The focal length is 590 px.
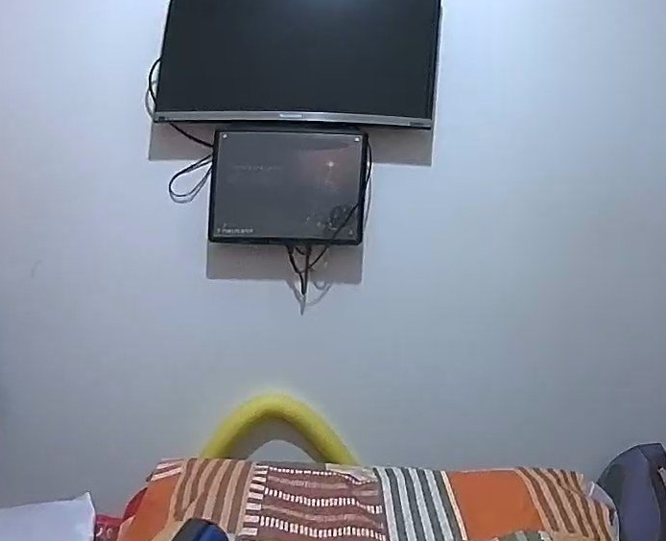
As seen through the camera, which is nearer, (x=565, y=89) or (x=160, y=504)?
(x=160, y=504)

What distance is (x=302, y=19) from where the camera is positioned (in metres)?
1.472

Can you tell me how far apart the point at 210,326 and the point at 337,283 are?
0.362 metres

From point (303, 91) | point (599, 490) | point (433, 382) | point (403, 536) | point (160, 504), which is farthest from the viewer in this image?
point (433, 382)

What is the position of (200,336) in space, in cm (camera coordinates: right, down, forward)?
(-36.4, 16.8, 157.3)

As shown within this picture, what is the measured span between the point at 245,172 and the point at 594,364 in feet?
3.739

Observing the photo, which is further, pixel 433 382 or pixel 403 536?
pixel 433 382

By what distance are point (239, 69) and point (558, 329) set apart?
45.18 inches

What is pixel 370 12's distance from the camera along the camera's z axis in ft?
4.853

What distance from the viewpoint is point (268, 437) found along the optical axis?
1.566 m

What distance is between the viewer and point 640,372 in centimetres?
162.8

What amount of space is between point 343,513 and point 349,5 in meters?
1.262

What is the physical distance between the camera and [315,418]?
1.571 metres

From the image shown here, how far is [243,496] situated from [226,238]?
0.825 meters

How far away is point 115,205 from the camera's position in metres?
1.547

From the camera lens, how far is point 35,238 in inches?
60.52

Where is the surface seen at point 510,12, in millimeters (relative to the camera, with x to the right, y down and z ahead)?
(473, -770, 1559)

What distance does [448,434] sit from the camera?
161.4 centimetres

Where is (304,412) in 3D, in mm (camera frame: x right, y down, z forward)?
(-82, 378, 1561)

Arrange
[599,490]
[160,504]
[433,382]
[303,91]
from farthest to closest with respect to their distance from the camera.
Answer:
[433,382] > [303,91] > [599,490] > [160,504]

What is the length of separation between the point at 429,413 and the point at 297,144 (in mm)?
819

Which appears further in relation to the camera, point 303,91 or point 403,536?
point 303,91

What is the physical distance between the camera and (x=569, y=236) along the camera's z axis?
1.597m
